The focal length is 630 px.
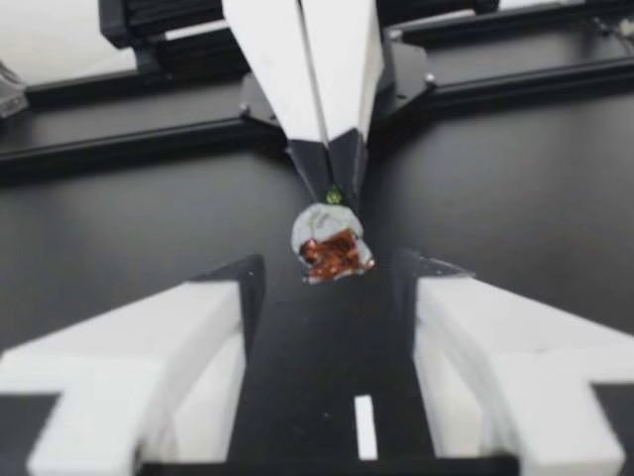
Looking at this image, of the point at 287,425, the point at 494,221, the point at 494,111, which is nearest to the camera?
the point at 287,425

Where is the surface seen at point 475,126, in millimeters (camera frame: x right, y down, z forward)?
(130, -102, 595)

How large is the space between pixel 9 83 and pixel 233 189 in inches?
16.22

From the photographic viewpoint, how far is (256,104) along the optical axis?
0.647 metres

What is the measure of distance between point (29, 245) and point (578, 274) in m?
0.456

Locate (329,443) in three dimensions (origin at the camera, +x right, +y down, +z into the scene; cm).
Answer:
(-0.4, 11.9, 35.9)

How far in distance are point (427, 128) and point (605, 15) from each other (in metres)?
0.307

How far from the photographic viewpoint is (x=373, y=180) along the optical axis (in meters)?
0.552

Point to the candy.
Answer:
(332, 248)

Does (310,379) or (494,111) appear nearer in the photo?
(310,379)

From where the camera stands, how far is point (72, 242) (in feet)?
1.810

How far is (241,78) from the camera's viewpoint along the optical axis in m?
0.759

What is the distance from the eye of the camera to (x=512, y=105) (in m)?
0.612

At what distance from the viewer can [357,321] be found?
427 mm

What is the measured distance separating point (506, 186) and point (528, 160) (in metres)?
0.042

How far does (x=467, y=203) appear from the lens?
0.507 meters

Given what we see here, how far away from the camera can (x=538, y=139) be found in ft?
1.841

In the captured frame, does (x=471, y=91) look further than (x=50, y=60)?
No
